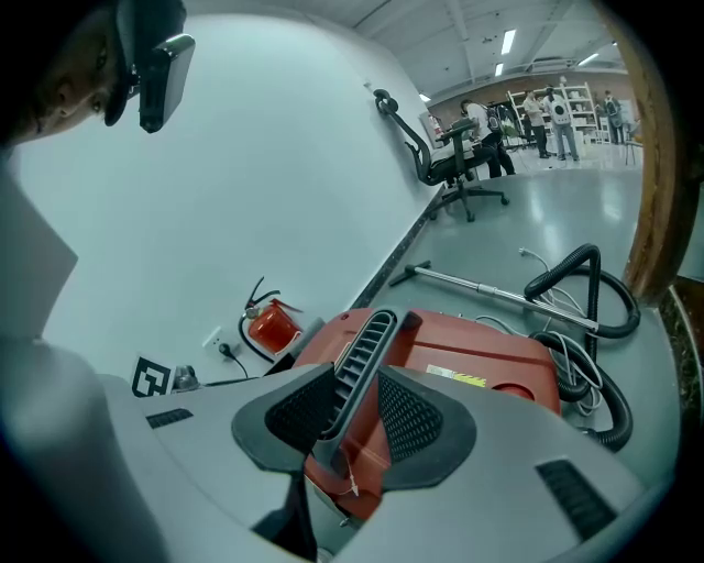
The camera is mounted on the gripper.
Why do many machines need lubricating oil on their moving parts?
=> Oil reduces friction between the moving parts, which limits wear and heat.
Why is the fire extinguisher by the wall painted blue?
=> The fire extinguisher by the wall is actually red, not blue.
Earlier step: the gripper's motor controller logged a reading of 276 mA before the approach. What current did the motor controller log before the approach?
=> It logged a current of 276 mA.
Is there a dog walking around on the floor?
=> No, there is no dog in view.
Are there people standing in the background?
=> Yes, several people.
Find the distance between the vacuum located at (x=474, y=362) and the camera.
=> Approximately 10.2 centimetres.
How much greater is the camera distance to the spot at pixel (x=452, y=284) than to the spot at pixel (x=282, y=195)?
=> 12.8 centimetres, approximately.
